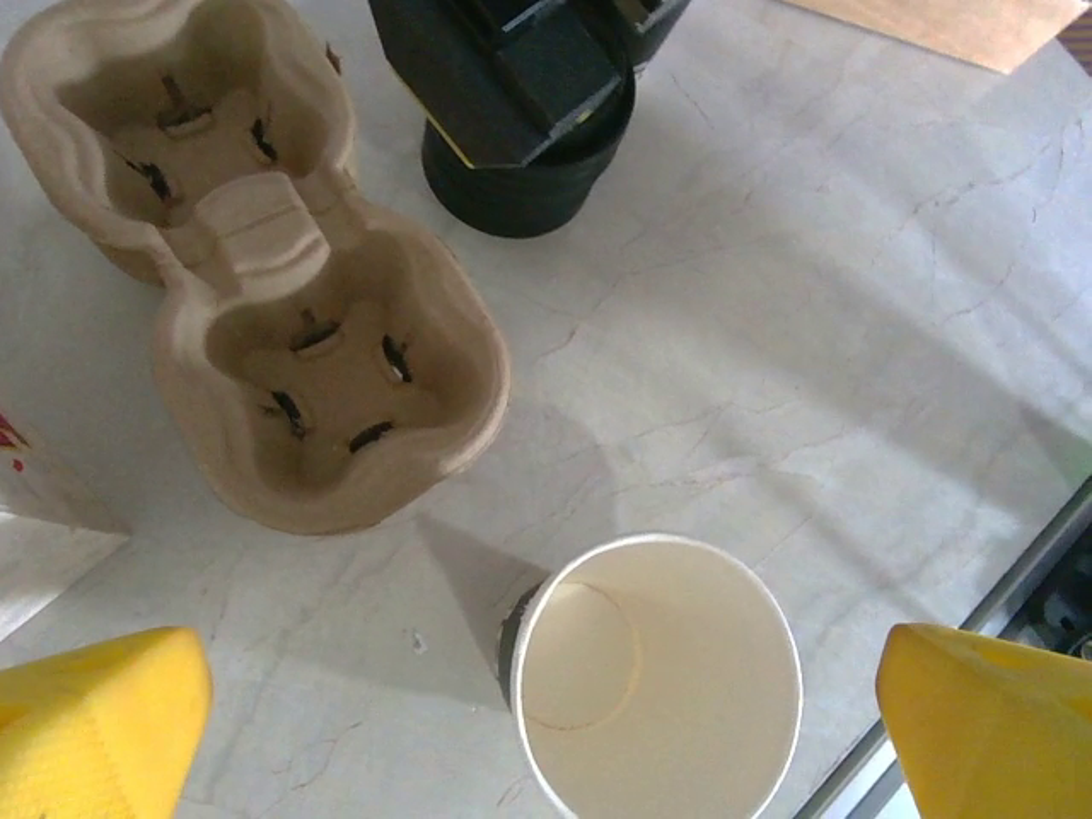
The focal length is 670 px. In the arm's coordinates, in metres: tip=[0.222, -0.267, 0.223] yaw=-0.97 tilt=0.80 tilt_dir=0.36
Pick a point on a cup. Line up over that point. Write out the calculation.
Cup: at (650, 664)
Going straight down, the gripper lands at: (426, 641)
Gap right in the picture ~ 0.093 m
Gap up in the picture ~ -0.011 m
Picture right, in the arm's axes = (cos(yaw), sin(yaw)) = (cos(-0.97), sin(-0.97)) = (0.565, -0.825)
Picture up, in the arm's axes = (-sin(yaw), cos(yaw)) = (0.825, 0.565)
Move = gap right * picture right + gap up * picture up = 0.093 * (0.565, -0.825) + (-0.011) * (0.825, 0.565) = (0.043, -0.083) m
Goal = tip + move = (0.222, -0.267) + (0.043, -0.083) = (0.265, -0.350) m
Distance to move = sqrt(0.043**2 + (-0.083)**2) = 0.093 m
Lined up before the move (within 0.02 m)? 0.093 >= 0.02, so no
